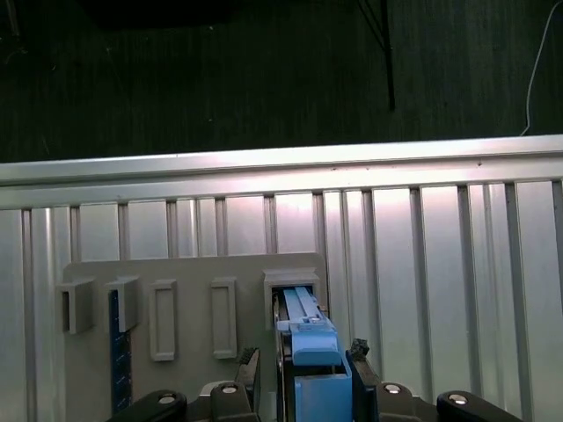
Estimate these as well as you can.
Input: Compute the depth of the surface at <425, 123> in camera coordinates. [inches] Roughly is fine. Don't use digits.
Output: forty-five inches
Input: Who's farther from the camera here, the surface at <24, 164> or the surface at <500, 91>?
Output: the surface at <500, 91>
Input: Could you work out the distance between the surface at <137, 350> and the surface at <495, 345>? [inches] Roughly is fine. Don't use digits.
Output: eleven inches
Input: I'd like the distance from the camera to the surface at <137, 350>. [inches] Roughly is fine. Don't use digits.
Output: eleven inches
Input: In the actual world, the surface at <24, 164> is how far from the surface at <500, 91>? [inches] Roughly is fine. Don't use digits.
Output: fifty-two inches
